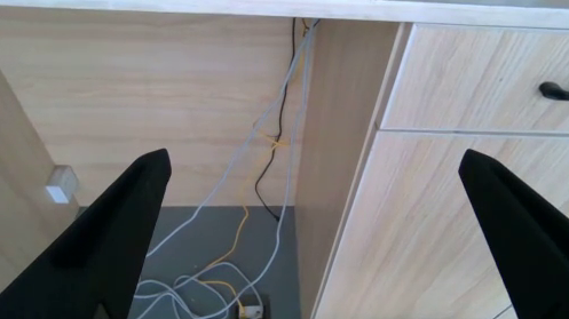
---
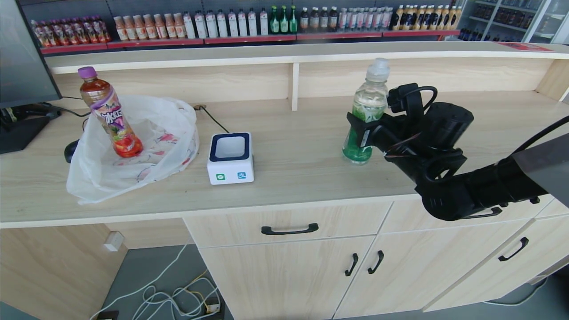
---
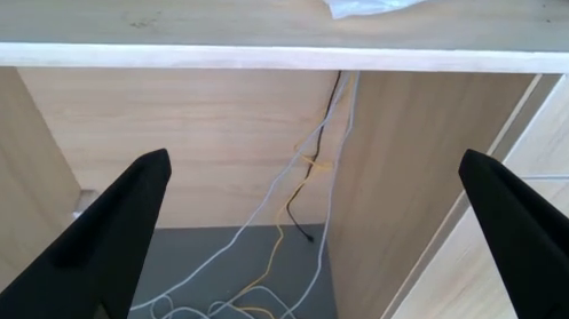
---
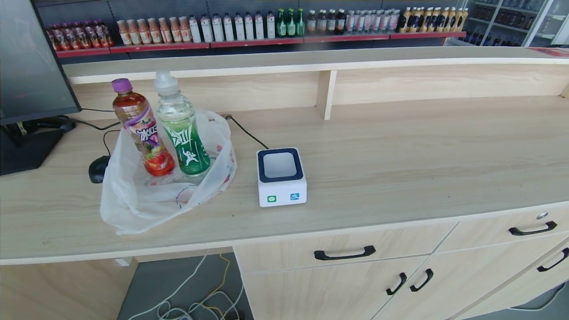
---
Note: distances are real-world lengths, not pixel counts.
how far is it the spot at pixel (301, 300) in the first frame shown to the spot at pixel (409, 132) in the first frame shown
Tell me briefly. I'd say 754 millimeters.
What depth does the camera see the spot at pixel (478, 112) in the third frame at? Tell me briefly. Maybe 439 millimeters.
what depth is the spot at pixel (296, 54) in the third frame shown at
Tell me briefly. It's 305 millimeters away.
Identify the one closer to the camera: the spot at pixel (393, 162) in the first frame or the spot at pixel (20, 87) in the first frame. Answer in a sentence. The spot at pixel (393, 162) in the first frame is closer to the camera.
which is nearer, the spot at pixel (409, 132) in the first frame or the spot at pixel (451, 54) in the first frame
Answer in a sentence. I'd say the spot at pixel (451, 54) in the first frame.
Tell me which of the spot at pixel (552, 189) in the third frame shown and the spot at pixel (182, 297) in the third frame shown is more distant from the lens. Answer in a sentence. The spot at pixel (182, 297) in the third frame shown, it's more distant.
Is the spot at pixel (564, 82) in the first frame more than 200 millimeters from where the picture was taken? Yes.
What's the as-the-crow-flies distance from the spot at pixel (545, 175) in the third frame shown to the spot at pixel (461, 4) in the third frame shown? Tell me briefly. I get 256 millimeters.
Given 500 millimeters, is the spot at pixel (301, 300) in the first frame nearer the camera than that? No.
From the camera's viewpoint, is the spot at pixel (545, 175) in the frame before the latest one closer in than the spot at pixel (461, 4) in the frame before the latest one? No.
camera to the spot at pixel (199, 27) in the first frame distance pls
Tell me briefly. Its depth is about 865 millimeters.
